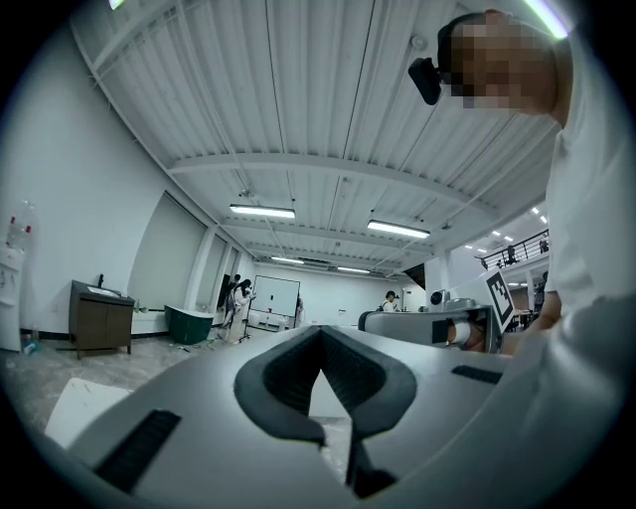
### Checking: how far is the surface at (388,259) from my camera right now? I need it in feet. Return JSON.
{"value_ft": 14.3}

### I need to know if the surface at (363,200) is closer than 6 ft to the camera. Return JSON.
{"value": false}

### how far is the surface at (409,306) from the surface at (285,227) in real life
I need it in feet. Return JSON.
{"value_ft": 15.3}

### What distance is the surface at (371,295) from the camera at? I need it in feet. Return JSON.
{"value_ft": 15.0}

### What's the distance from my viewpoint to the surface at (285,227)? I need it in feet. Return JSON.
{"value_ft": 12.0}

### checking depth order, the surface at (314,126) or the surface at (409,306) nearer the camera? Return JSON.
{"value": "surface at (314,126)"}

### The surface at (342,319) — depth? I need it in feet. Return JSON.
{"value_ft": 14.2}

